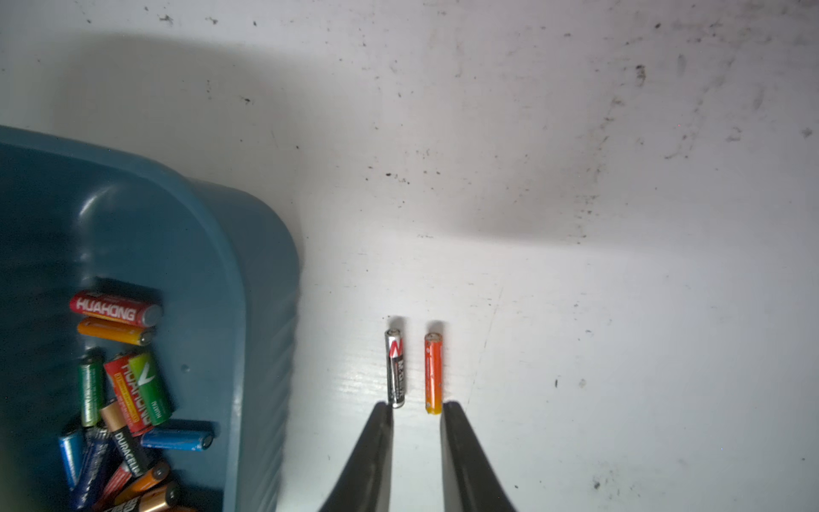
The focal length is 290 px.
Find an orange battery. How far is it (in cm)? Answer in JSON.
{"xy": [433, 342], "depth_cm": 15.7}
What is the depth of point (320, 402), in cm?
17.9
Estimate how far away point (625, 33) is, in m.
0.134
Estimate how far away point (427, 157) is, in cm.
15.0
